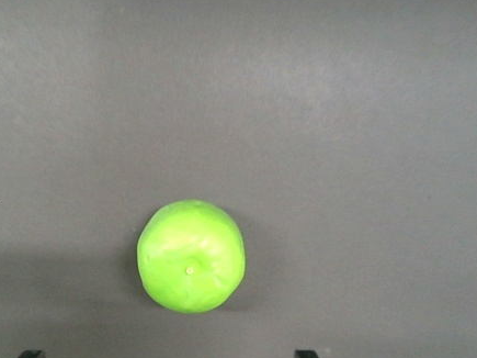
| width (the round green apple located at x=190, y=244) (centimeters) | 7.0 |
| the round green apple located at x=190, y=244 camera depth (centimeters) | 26.3 |
